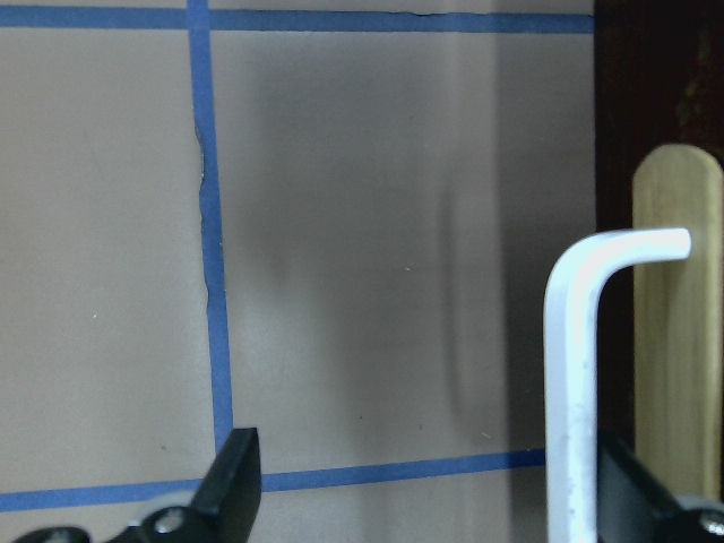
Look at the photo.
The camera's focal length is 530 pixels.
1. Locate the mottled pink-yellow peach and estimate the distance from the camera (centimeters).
The camera can't see the mottled pink-yellow peach from here.
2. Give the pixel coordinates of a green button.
I can't answer that: there isn't a green button in the photo.
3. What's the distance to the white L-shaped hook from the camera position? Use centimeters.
Approximately 14 centimetres.
